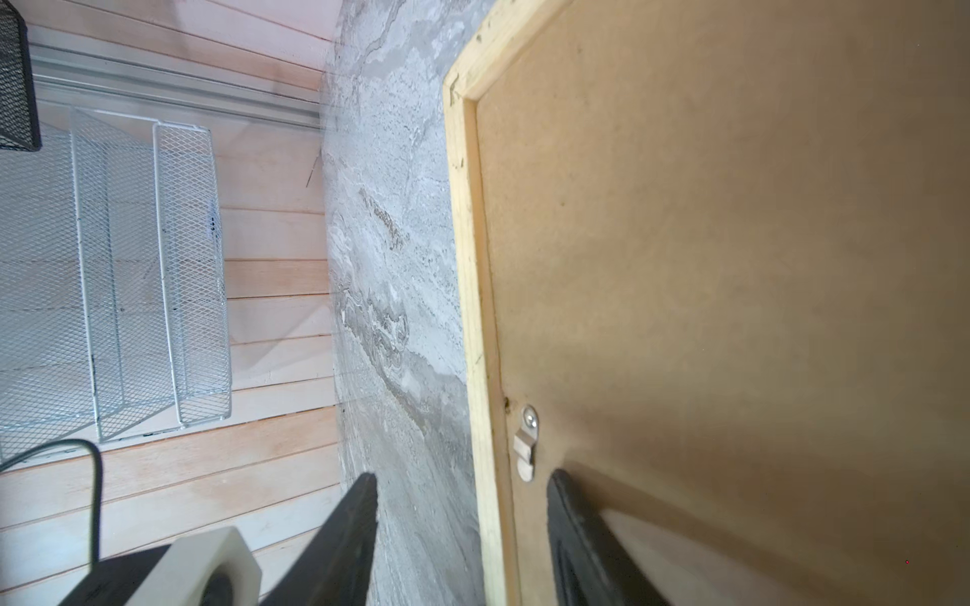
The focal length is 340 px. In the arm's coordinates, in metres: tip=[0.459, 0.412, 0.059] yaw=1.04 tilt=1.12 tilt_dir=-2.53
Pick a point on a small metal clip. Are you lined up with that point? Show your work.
Small metal clip: at (526, 443)
Going straight down, the gripper lands at: (537, 462)
Gap right in the picture ~ -0.005 m
Gap up in the picture ~ 0.004 m
Picture right, in the arm's axes = (cos(yaw), sin(yaw)) = (cos(1.04), sin(1.04)) = (0.506, 0.862)
Picture up, in the arm's axes = (-sin(yaw), cos(yaw)) = (-0.862, 0.506)
Move = gap right * picture right + gap up * picture up = -0.005 * (0.506, 0.862) + 0.004 * (-0.862, 0.506) = (-0.006, -0.002) m
New position = tip + move = (0.459, 0.412) + (-0.006, -0.002) = (0.453, 0.410) m
Distance to move = sqrt((-0.006)**2 + (-0.002)**2) = 0.006 m
Lined up (within 0.02 m)? 0.006 < 0.02, so yes
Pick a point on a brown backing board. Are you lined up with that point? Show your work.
Brown backing board: at (734, 263)
Going straight down, the gripper lands at: (537, 462)
Gap right in the picture ~ 0.050 m
Gap up in the picture ~ 0.059 m
Picture right, in the arm's axes = (cos(yaw), sin(yaw)) = (cos(1.04), sin(1.04)) = (0.506, 0.862)
Picture up, in the arm's axes = (-sin(yaw), cos(yaw)) = (-0.862, 0.506)
Move = gap right * picture right + gap up * picture up = 0.050 * (0.506, 0.862) + 0.059 * (-0.862, 0.506) = (-0.026, 0.073) m
New position = tip + move = (0.459, 0.412) + (-0.026, 0.073) = (0.433, 0.485) m
Distance to move = sqrt((-0.026)**2 + 0.073**2) = 0.077 m
Lined up (within 0.02 m)? 0.077 >= 0.02, so no
